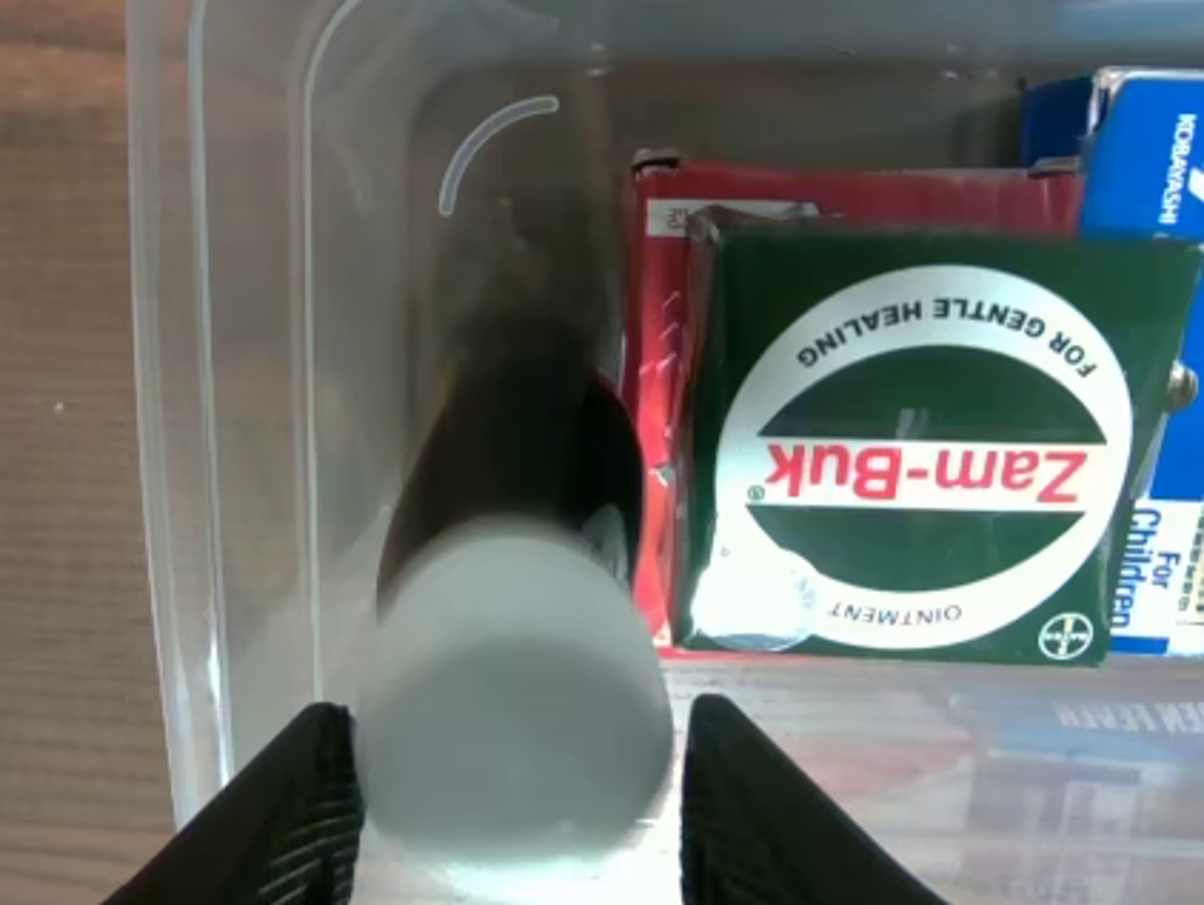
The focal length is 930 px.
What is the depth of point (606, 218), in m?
0.185
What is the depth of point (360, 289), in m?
0.191
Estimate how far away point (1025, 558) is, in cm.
12.7
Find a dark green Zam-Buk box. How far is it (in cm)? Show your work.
Position in the image: (931, 375)
Edges: (690, 433), (1146, 454)
Span in the image = √((1146 - 690)² + (454 - 433)²) = 456 px
Actual span ≈ 6.1 cm
Distance from the camera = focal length · actual span / span in the image = 930 · 6.1 / 456 = 12.4 cm
